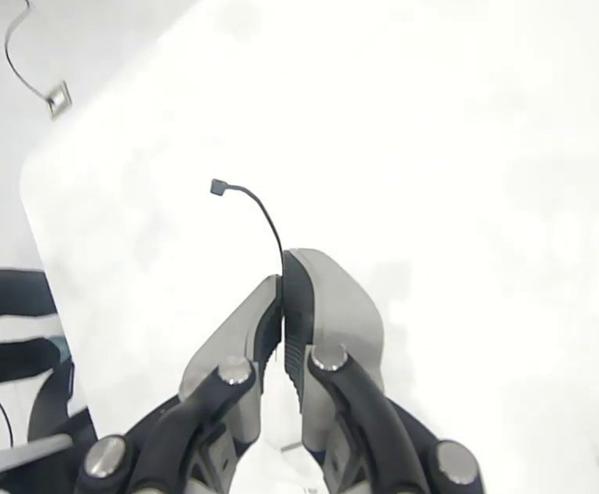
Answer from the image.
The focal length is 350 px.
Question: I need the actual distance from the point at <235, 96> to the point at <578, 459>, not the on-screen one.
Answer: Approximately 39.9 cm.

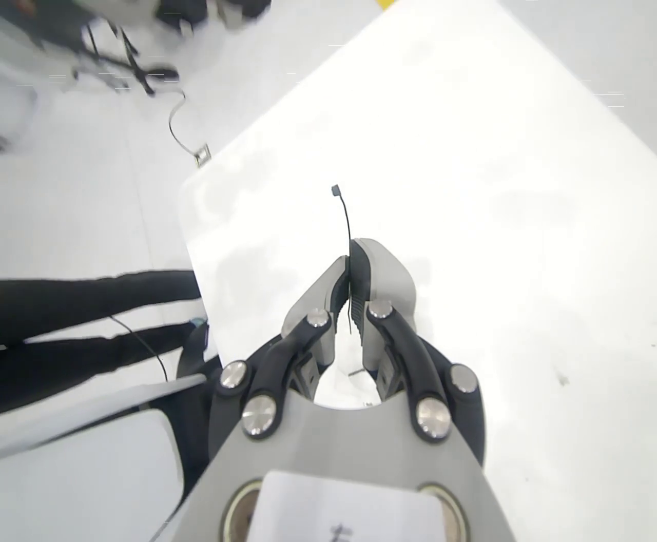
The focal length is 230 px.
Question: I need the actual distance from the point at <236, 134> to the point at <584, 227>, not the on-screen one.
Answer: Approximately 157.8 cm.

